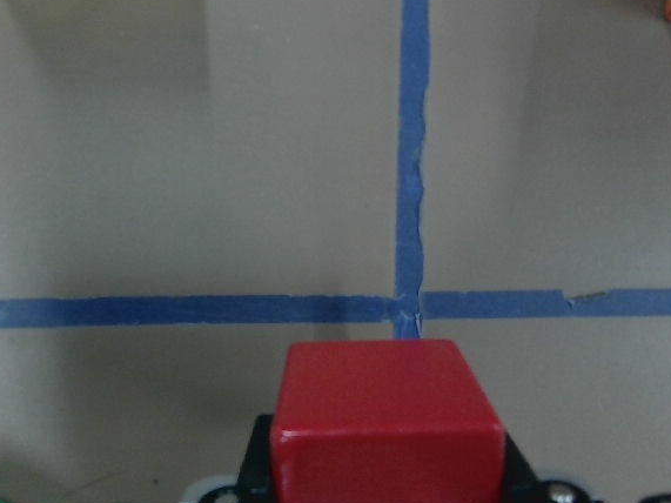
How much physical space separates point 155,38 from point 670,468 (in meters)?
0.236

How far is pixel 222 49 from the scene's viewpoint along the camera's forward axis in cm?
17.5

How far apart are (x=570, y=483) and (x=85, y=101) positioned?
173 mm

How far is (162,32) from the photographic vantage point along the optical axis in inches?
6.82

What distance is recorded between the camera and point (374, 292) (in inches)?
7.39

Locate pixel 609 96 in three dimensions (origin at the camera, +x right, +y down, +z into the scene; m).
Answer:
(0.092, -0.052, 0.183)

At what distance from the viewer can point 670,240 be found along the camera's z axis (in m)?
0.190

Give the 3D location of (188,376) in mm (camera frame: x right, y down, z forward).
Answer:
(-51, 43, 189)

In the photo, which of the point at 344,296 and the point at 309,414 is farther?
the point at 344,296

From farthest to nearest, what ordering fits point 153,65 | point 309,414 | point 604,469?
1. point 604,469
2. point 153,65
3. point 309,414

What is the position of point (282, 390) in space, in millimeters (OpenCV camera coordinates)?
(-13, 34, 135)

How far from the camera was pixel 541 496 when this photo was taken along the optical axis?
0.111 m

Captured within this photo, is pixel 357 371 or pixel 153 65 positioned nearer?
pixel 357 371

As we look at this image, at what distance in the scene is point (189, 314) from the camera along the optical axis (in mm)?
186

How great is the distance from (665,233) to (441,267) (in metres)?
0.079

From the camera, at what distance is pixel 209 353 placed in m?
0.188

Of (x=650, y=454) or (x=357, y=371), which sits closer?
(x=357, y=371)

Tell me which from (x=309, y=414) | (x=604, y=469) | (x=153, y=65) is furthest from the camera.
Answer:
(x=604, y=469)

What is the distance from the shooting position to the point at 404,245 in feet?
0.611

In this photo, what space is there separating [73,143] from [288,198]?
7.2cm

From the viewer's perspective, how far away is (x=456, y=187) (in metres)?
0.184

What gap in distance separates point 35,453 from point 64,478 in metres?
0.013

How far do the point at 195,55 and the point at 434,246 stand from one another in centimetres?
10.0
